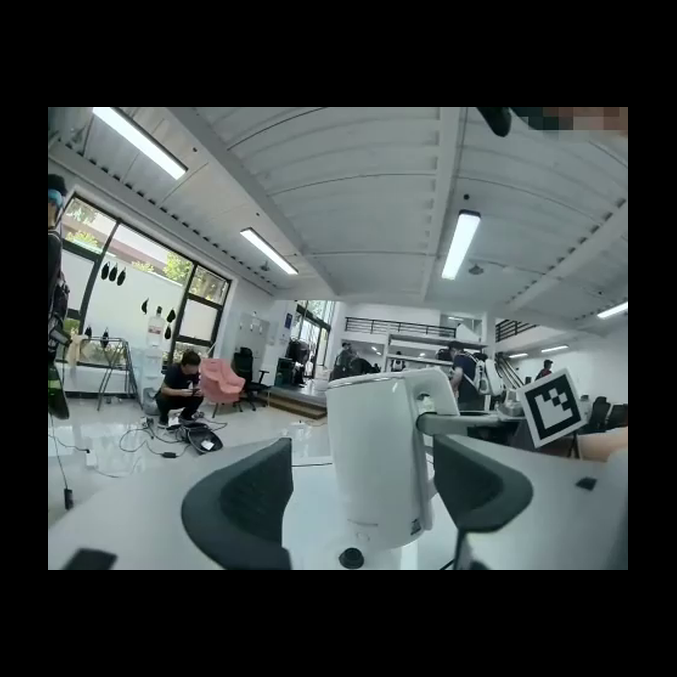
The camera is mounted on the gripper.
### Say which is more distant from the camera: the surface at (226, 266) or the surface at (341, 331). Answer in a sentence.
The surface at (341, 331) sits farther back.

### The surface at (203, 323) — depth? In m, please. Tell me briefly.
Close to 3.44 m.

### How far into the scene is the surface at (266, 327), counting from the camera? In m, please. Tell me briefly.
4.17 m from the camera.

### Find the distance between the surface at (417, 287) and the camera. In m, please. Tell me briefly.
Depth: 3.34 m.

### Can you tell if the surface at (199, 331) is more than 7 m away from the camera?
no

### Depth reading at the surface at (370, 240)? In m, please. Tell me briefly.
Estimated at 2.37 m.

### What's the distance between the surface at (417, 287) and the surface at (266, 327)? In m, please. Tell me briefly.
3.37 m

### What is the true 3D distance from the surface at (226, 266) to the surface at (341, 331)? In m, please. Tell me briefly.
3.21 m

